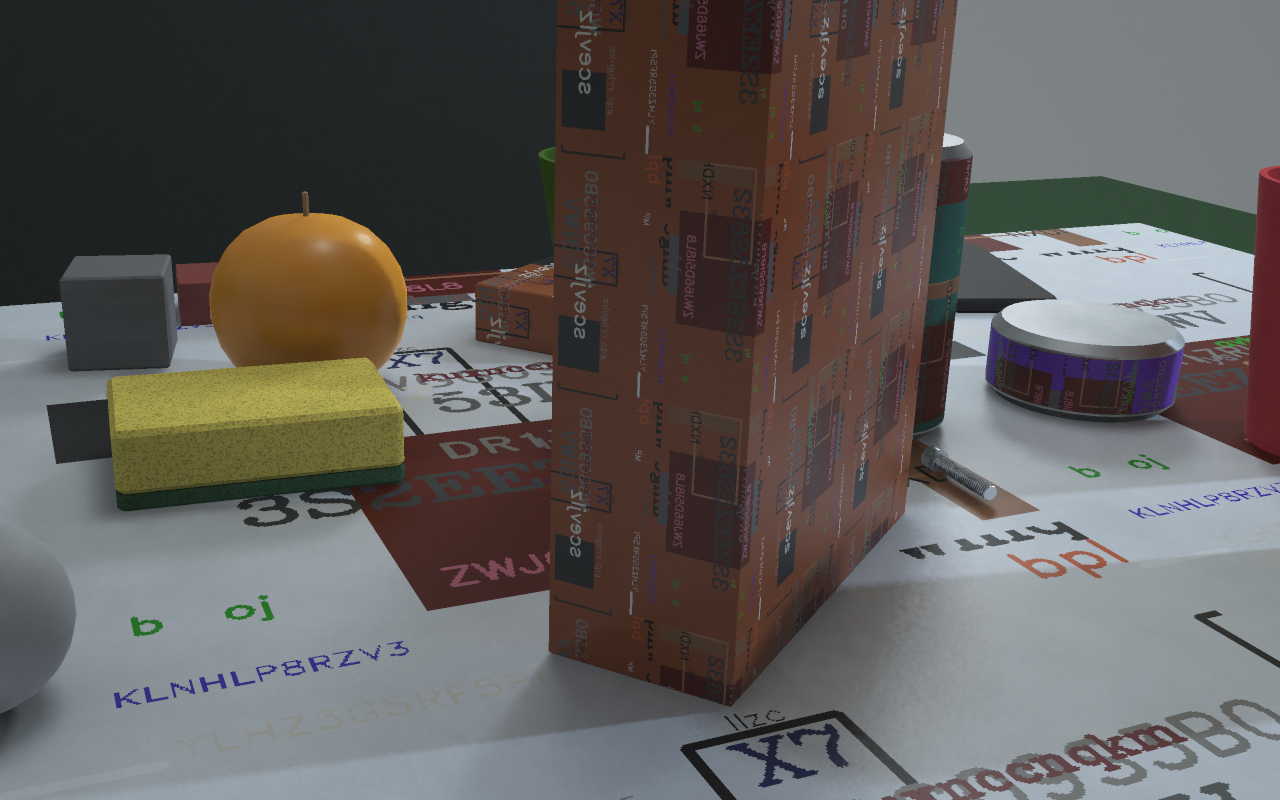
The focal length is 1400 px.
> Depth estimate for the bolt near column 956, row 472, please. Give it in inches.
21.1 in, roughly.
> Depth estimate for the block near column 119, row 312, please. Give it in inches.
24.7 in, roughly.
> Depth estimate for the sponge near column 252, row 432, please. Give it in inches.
19.5 in, roughly.
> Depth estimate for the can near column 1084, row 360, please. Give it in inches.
23.7 in, roughly.
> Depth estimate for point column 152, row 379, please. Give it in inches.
21.0 in, roughly.
